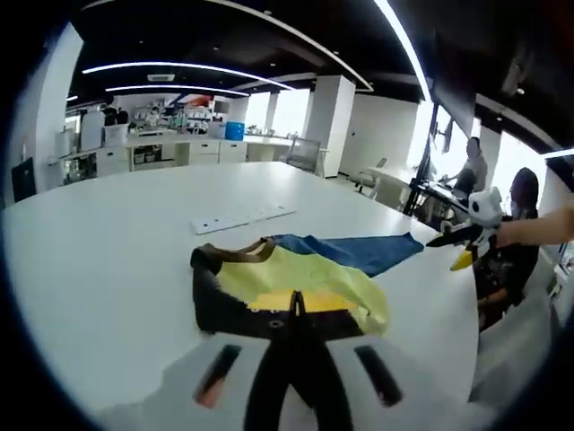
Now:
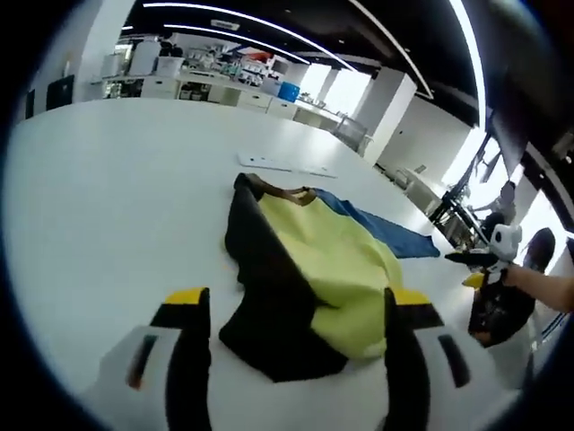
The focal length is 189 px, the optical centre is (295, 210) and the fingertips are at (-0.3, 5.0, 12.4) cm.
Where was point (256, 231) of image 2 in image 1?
[219, 306]
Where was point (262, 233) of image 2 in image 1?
[225, 306]
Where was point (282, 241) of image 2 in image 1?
[246, 306]
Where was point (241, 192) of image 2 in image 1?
[198, 271]
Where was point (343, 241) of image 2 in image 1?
[313, 281]
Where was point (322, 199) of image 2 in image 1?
[282, 246]
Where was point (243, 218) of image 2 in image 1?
[205, 297]
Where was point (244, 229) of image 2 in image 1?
[209, 307]
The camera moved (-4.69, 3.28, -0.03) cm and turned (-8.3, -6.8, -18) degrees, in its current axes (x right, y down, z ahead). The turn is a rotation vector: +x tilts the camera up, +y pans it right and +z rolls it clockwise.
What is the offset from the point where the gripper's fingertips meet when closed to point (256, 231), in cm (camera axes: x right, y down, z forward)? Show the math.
In image 1: (219, 306)
Lens distortion: too large to triangulate
Depth ≈ 21.2 cm
Right of the camera = (x − centre x) × depth / focal length = (256 − 295) × 21.2 / 189 = -4.4 cm
Down from the camera = (y − centre y) × depth / focal length = (231 − 210) × 21.2 / 189 = 2.4 cm
From the fingertips = (right, down, depth) − fingertips = (-4.4, 2.4, 21.2) − (-0.3, 5.0, 12.4) = (-4.1, -2.6, 8.8) cm
Would closing now pinch that exact spot? no
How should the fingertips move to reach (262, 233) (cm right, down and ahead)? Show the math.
In image 1: (225, 306)
Lens distortion: too large to triangulate
Depth ≈ 21.0 cm
Right of the camera = (x − centre x) × depth / focal length = (262 − 295) × 21.0 / 189 = -3.7 cm
Down from the camera = (y − centre y) × depth / focal length = (233 − 210) × 21.0 / 189 = 2.6 cm
From the fingertips = (right, down, depth) − fingertips = (-3.7, 2.6, 21.0) − (-0.3, 5.0, 12.4) = (-3.4, -2.4, 8.6) cm
Would closing now pinch that exact spot? no
